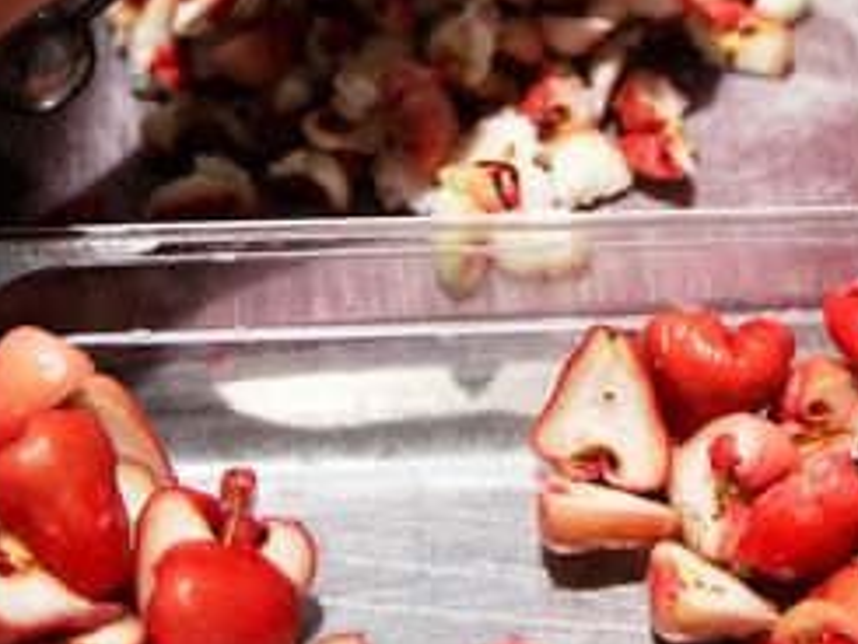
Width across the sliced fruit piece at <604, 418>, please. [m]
0.036 m
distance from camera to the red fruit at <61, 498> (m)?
1.023 m
